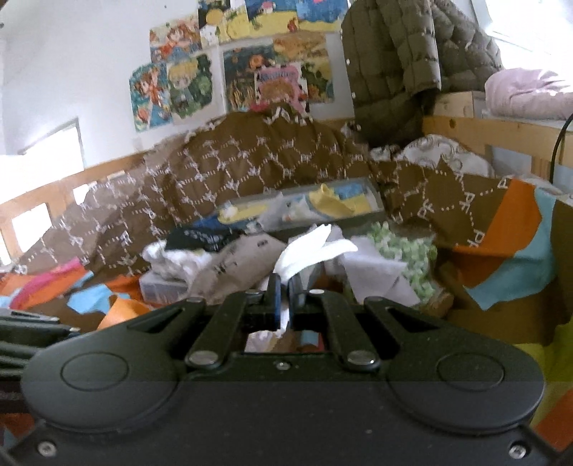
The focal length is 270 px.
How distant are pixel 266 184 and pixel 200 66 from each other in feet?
2.919

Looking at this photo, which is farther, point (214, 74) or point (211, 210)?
point (214, 74)

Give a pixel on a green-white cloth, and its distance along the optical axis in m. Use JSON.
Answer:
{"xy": [405, 251], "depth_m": 0.282}

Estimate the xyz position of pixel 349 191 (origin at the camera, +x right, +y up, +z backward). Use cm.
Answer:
(14.6, 6.4, -59.8)

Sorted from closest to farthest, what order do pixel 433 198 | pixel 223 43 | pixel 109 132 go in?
pixel 433 198, pixel 223 43, pixel 109 132

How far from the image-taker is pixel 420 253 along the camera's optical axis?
0.884 feet

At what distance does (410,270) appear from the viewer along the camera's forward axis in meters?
0.258

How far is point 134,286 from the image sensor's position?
0.356m

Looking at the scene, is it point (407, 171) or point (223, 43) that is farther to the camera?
point (223, 43)

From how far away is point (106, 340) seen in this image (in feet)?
0.169

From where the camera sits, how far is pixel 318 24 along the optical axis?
1.043 metres

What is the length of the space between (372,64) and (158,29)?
1150mm

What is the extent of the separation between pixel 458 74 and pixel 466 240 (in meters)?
0.632

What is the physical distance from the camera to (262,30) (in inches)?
41.96

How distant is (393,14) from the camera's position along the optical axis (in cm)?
60.5

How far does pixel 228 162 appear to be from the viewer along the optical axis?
74.0 centimetres

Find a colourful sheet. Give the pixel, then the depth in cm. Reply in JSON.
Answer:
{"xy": [509, 251], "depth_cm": 21.5}

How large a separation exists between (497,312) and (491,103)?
1.337 ft

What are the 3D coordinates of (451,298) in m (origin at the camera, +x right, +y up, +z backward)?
(0.163, -0.078, -0.217)
